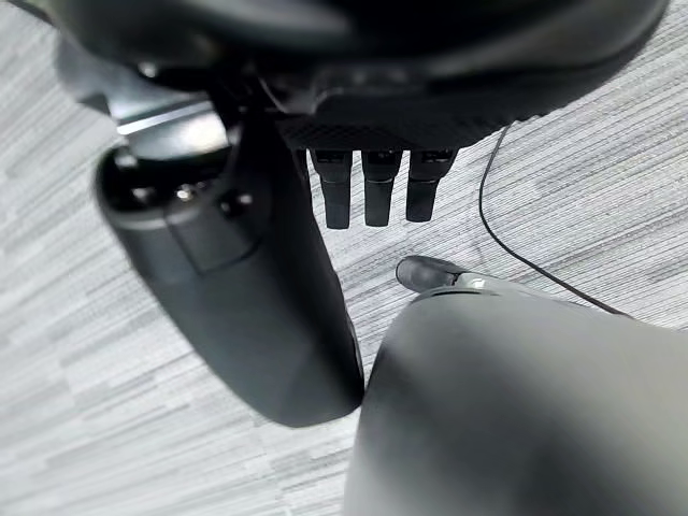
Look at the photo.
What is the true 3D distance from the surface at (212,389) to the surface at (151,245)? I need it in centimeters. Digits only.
76.6

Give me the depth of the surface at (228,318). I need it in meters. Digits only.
0.068

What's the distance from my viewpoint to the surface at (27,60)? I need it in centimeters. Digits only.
68.3

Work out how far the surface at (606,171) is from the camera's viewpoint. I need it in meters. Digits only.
0.537

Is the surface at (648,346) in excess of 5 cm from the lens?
Yep

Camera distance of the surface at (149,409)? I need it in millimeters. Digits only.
771

